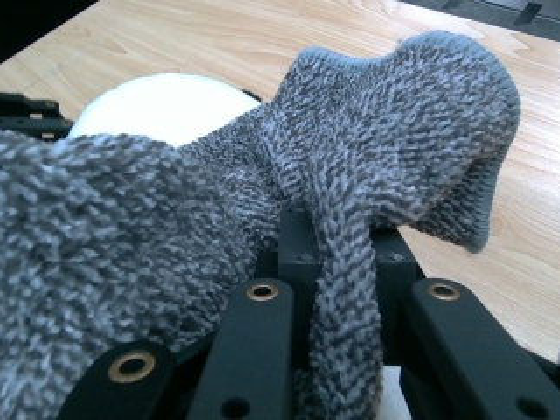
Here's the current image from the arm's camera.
- The cloth at (384, 123) is how far from the camera? A rough figure will do. Tell me briefly.
- Estimated at 9 centimeters.
- In this picture, how far from the camera is pixel (62, 35)? A rough figure will do. Answer in a sentence.
- It's 44 centimeters away.
- What distance is there between the cloth at (384, 123) and pixel (23, 86)? A rough figure will do. Tell me briefly.
- Close to 44 centimeters.
- Estimate the distance from the camera to pixel (371, 121). A rough figure will do. Tell me briefly.
- Looks like 9 centimeters.
- Let me know whether pixel (371, 280) is farther from the camera than 18 centimeters.
- No
